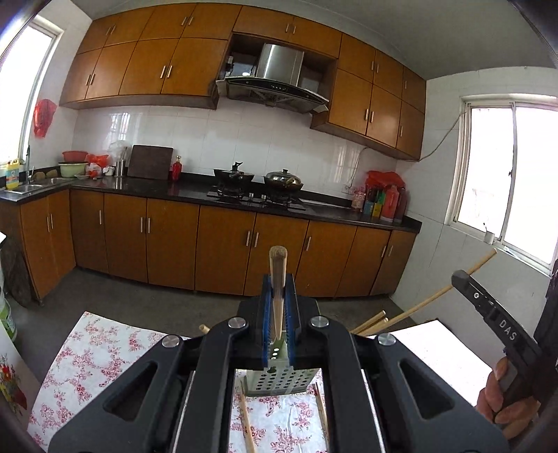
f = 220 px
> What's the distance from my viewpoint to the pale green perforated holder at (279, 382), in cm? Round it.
about 31 centimeters
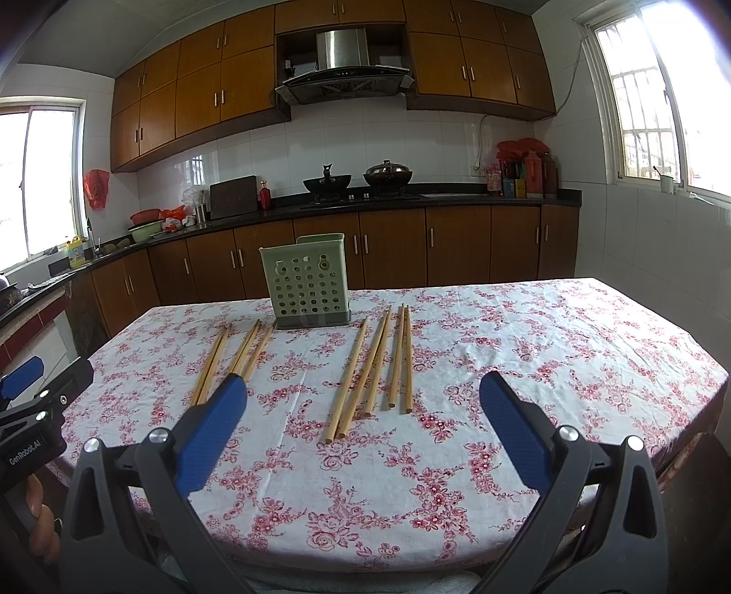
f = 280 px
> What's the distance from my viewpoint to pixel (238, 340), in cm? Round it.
about 43 centimeters
